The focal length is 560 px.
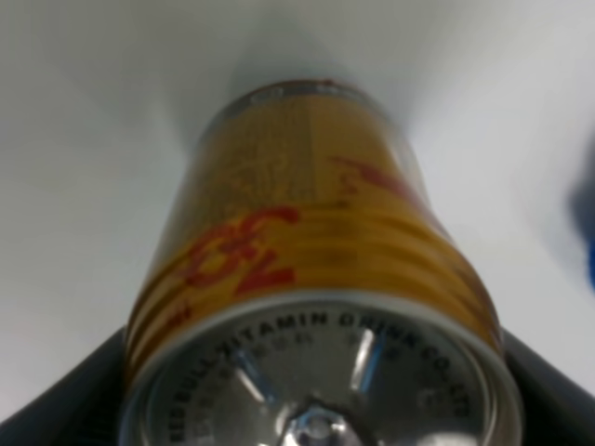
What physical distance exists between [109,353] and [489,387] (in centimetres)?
6.4

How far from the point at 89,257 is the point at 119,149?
3.8 cm

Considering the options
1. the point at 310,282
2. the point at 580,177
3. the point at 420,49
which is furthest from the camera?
the point at 580,177

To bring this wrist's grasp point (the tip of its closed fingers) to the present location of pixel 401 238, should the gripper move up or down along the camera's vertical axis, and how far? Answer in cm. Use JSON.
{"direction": "up", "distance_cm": 2.8}

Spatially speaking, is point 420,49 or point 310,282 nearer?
point 310,282

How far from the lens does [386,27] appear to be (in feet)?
0.47

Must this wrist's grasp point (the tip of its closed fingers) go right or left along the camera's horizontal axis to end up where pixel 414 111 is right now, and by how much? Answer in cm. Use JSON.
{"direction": "right", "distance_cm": 2.8}

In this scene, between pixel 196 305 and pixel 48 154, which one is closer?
pixel 196 305

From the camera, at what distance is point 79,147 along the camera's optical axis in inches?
6.10

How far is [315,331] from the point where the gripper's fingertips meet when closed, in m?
0.04

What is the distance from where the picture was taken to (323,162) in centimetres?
10.0

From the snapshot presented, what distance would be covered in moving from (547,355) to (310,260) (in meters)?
0.15

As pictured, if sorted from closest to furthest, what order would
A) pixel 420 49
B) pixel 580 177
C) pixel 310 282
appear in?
pixel 310 282 → pixel 420 49 → pixel 580 177

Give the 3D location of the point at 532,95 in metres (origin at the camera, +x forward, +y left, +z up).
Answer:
(0.152, -0.062, 0.034)

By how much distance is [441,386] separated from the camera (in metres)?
0.09

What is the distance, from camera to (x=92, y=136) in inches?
6.04

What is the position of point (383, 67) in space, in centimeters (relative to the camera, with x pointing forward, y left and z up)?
(14.7, -2.2, 4.0)

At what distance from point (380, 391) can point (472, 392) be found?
0.047 ft

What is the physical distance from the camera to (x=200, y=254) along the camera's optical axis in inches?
3.40

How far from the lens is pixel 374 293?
0.08m

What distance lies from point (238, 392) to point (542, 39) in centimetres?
11.7

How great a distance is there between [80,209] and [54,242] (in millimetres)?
15

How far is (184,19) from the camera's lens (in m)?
0.14

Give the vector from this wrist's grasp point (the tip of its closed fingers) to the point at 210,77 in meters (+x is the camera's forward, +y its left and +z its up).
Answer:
(0.026, 0.025, 0.067)

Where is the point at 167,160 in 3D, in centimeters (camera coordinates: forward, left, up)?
(15.8, 3.7, 1.8)

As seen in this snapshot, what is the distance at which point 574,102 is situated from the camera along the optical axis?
154 mm

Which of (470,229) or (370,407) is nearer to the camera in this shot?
(370,407)
